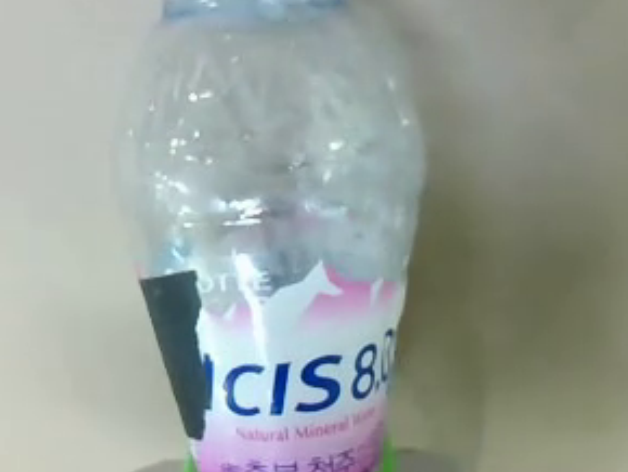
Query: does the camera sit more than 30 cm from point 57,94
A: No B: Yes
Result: A: No
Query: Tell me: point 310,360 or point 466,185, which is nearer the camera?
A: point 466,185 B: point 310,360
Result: B: point 310,360
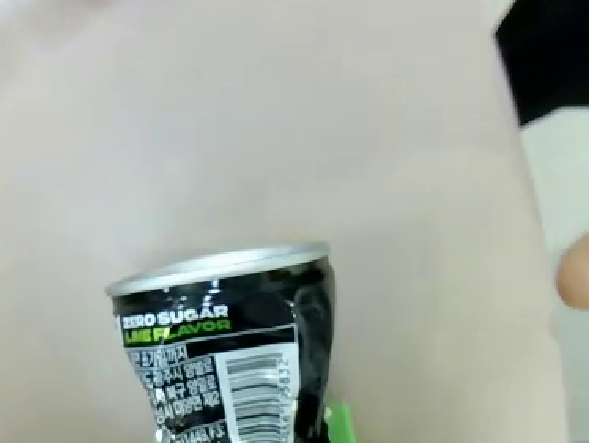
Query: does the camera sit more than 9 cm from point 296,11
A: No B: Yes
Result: B: Yes
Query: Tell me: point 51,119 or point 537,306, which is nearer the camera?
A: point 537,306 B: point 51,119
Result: B: point 51,119
